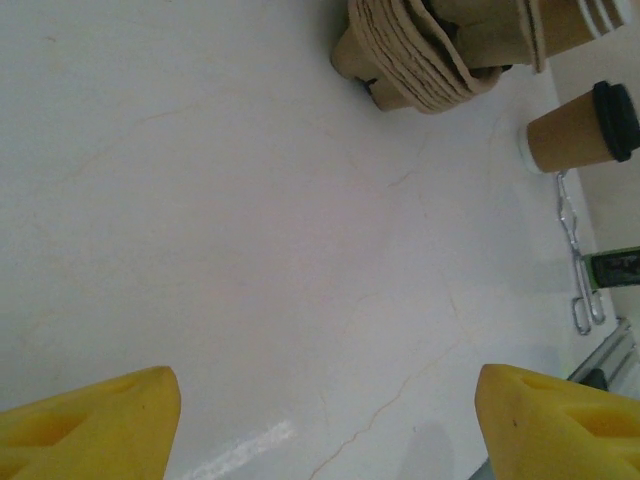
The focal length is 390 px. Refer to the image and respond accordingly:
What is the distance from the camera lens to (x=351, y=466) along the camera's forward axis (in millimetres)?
214

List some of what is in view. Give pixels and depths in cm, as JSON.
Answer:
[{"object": "lidded coffee cup", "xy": [575, 133], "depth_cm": 41.6}]

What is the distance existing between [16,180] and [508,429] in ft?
0.57

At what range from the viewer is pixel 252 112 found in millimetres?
219

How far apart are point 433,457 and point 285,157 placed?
0.22m

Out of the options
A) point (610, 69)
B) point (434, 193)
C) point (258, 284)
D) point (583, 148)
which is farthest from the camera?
point (610, 69)

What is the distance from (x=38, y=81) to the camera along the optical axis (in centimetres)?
15.3

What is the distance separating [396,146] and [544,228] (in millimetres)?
274

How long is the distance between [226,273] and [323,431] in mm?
99

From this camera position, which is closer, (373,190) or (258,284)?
(258,284)

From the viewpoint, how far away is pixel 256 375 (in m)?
0.19

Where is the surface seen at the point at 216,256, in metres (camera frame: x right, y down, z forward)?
(-0.050, 0.008, 0.188)

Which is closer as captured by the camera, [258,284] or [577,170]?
[258,284]

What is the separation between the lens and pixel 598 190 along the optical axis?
0.64 m

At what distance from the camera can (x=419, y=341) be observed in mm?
273

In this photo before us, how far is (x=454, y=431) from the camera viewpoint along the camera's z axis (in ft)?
0.91

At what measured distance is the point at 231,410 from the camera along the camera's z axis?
0.18 m

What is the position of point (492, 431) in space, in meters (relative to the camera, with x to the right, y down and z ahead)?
(0.038, 0.043, 0.086)
